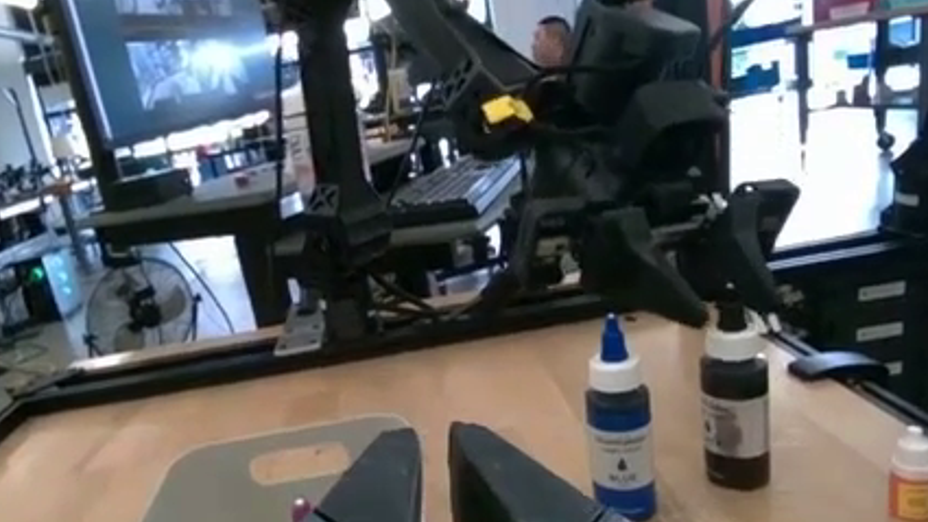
measured fingertip distance to the dark bottle at (x=732, y=363) = 343 millimetres
